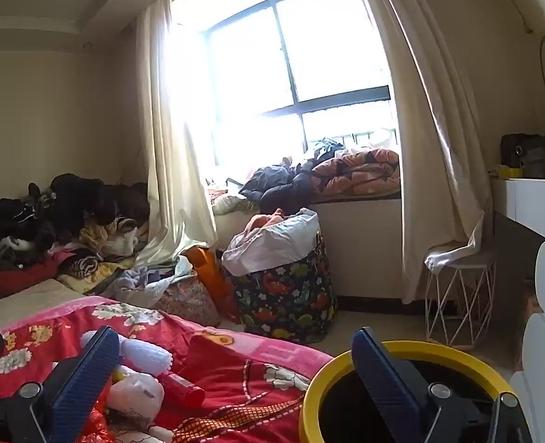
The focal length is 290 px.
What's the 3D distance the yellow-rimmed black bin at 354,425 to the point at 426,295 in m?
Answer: 1.10 m.
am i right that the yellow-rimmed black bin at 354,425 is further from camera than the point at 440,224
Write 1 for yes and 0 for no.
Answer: 0
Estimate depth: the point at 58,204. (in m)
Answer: 1.46 m.
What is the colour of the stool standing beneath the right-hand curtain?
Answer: White
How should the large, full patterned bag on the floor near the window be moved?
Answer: It should be kept upright and supported from below so that its contents do not spill out.
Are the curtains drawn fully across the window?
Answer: No, the curtains are open, leaving the window uncovered.
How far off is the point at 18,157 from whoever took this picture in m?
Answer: 1.67 m.
